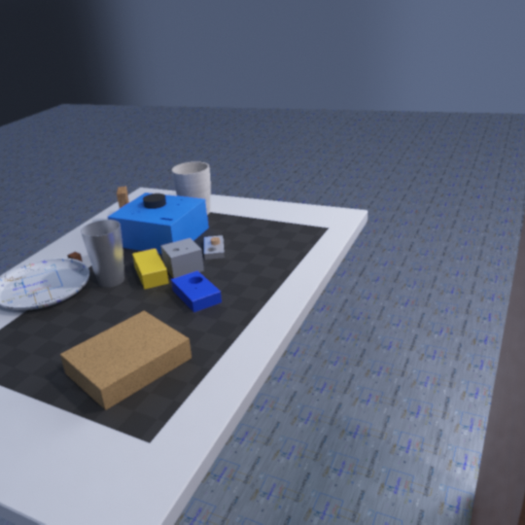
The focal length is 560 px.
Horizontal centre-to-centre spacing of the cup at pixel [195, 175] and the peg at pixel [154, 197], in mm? 133
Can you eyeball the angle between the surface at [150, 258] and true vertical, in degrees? 90
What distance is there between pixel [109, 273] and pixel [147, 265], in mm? 74
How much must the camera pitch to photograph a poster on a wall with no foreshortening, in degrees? 28
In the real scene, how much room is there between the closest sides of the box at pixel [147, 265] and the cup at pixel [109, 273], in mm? 24
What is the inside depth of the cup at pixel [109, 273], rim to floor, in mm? 112
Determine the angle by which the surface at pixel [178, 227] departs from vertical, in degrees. 1
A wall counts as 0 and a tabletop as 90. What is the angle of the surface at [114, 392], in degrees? 0
